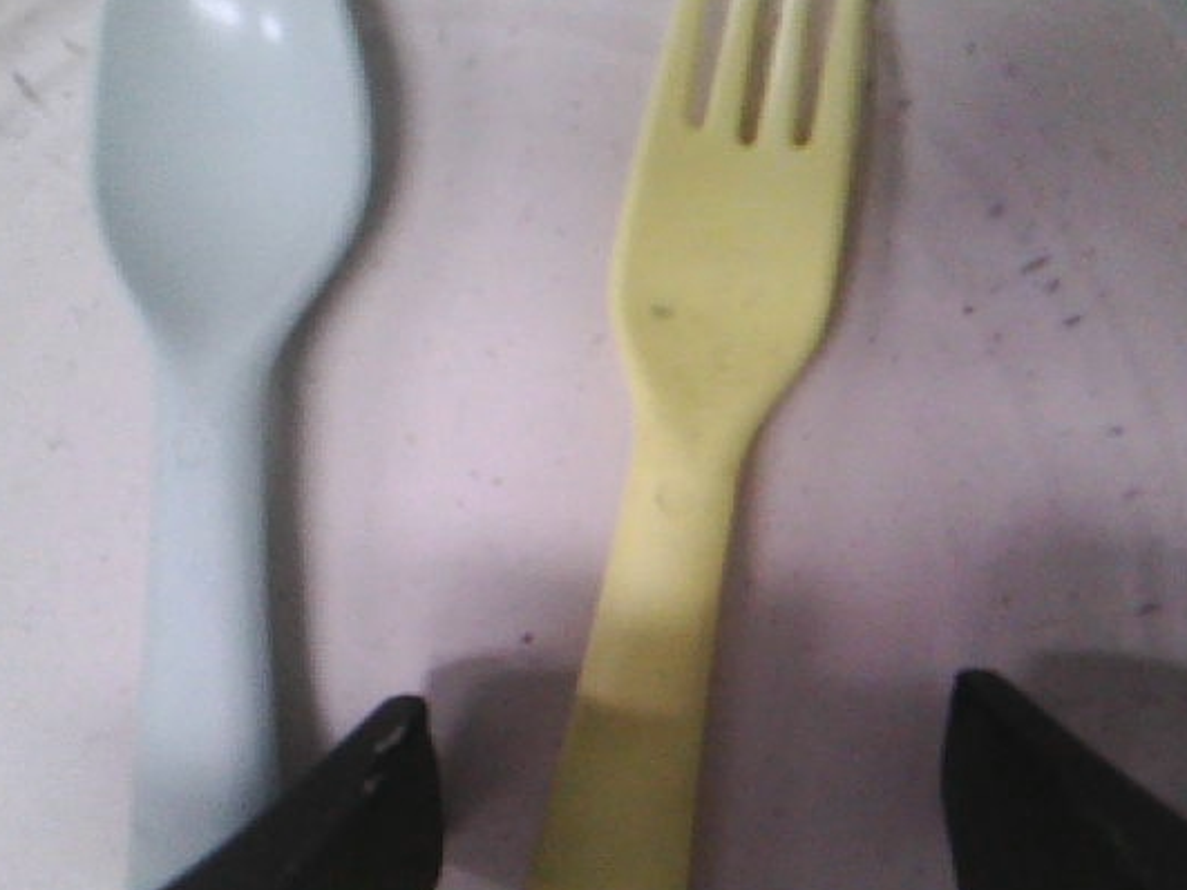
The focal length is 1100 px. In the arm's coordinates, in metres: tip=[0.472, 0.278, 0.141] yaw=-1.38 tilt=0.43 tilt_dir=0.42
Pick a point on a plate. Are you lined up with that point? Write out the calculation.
Plate: at (1080, 455)
Going straight down, the gripper lands at: (713, 758)
Error right in the image ≈ 0.042 m
Error up in the image ≈ 0.033 m
Image right, in the arm's axes = (cos(yaw), sin(yaw)) = (cos(-1.38), sin(-1.38)) = (0.190, -0.982)
Image up, in the arm's axes = (-sin(yaw), cos(yaw)) = (0.982, 0.190)
Move = error right × image right + error up × image up = 0.042 × (0.190, -0.982) + 0.033 × (0.982, 0.190) = (0.040, -0.035) m
New position = tip + move = (0.472, 0.278) + (0.040, -0.035) = (0.512, 0.243) m
Distance to move = √(0.040² + (-0.035)²) = 0.053 m
Lined up (within 0.02 m)? 0.053 ≥ 0.02, so no
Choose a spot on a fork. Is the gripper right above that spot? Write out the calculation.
Fork: at (738, 193)
Going straight down, the gripper lands at: (713, 758)
Error right in the image ≈ 0.004 m
Error up in the image ≈ 0.063 m
Image right, in the arm's axes = (cos(yaw), sin(yaw)) = (cos(-1.38), sin(-1.38)) = (0.190, -0.982)
Image up, in the arm's axes = (-sin(yaw), cos(yaw)) = (0.982, 0.190)
Move = error right × image right + error up × image up = 0.004 × (0.190, -0.982) + 0.063 × (0.982, 0.190) = (0.063, 0.008) m
New position = tip + move = (0.472, 0.278) + (0.063, 0.008) = (0.535, 0.286) m
Distance to move = √(0.063² + 0.008²) = 0.064 m
Lined up (within 0.02 m)? 0.064 ≥ 0.02, so no
